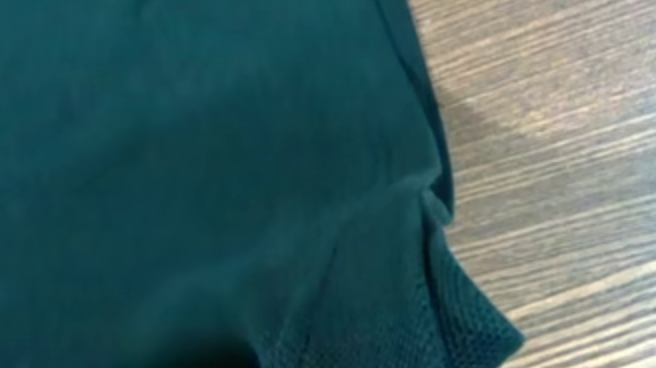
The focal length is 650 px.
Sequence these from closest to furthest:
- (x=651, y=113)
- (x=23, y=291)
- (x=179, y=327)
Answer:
(x=651, y=113) < (x=179, y=327) < (x=23, y=291)

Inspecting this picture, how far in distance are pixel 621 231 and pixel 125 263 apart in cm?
18.4

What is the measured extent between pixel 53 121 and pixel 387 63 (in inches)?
5.26

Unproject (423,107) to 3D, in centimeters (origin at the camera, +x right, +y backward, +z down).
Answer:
(3.5, -23.6, -2.8)

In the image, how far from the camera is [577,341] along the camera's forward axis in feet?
0.723

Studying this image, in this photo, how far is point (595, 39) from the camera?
0.734ft

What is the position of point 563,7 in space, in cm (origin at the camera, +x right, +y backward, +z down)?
(8.3, -22.7, -6.2)

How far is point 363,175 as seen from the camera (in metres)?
0.233

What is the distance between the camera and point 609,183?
221 mm

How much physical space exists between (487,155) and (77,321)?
0.555ft

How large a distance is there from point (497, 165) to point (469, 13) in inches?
2.19

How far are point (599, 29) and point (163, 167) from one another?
16.8 cm

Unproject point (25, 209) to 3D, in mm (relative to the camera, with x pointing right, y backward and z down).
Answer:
(-120, -266, 10)

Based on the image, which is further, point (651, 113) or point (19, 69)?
point (19, 69)

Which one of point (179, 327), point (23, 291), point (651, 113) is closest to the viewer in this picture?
point (651, 113)

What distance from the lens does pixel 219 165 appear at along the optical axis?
0.815 ft

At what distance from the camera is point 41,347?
0.846ft

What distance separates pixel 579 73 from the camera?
225 mm

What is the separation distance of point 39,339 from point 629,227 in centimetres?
22.7

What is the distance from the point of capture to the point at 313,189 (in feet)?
0.777

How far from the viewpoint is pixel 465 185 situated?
0.760 feet

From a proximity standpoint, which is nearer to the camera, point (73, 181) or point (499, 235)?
point (499, 235)
